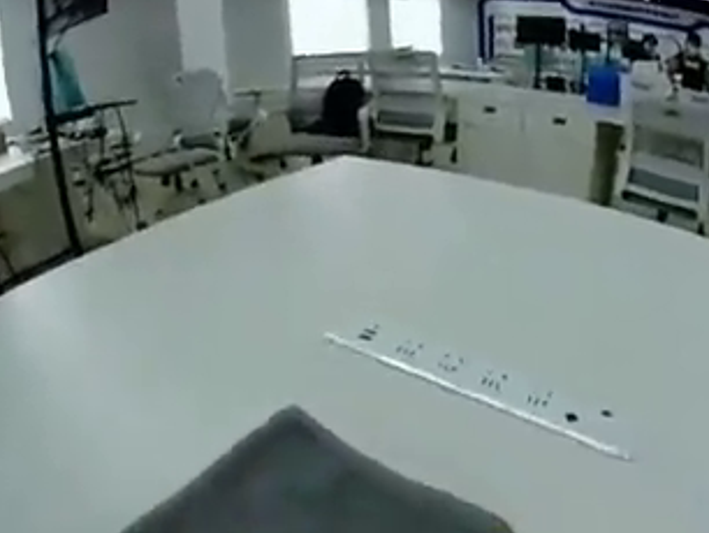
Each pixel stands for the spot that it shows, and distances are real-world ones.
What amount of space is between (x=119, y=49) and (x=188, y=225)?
432.2 cm

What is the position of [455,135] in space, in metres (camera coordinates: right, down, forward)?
(0.577, -0.763, 2.728)

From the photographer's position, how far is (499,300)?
517mm

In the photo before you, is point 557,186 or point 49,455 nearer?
point 49,455

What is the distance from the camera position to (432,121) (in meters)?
2.701

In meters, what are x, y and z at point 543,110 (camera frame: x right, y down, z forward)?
(0.973, -0.837, 2.340)

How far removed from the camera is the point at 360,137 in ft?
8.439

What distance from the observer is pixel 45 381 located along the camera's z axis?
402 mm

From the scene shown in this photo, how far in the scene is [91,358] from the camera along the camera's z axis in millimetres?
436

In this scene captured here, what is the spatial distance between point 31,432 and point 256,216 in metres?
0.512

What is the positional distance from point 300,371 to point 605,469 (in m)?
0.261

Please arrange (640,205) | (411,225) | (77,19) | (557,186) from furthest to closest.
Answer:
(557,186), (640,205), (77,19), (411,225)

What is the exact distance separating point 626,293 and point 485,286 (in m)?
0.181

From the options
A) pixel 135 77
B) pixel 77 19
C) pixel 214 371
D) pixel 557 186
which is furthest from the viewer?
pixel 135 77

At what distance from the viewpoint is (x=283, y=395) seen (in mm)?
385

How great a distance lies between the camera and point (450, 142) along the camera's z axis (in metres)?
2.754

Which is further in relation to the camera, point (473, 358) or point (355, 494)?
point (473, 358)

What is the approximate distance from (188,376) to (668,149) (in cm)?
243.8

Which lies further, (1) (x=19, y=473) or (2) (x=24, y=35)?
(2) (x=24, y=35)

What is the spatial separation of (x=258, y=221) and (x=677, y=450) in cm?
64.3

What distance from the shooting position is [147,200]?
3.369m

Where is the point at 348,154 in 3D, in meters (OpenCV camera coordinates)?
(-0.026, -0.593, 2.542)

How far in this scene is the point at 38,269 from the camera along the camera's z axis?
253.2 cm
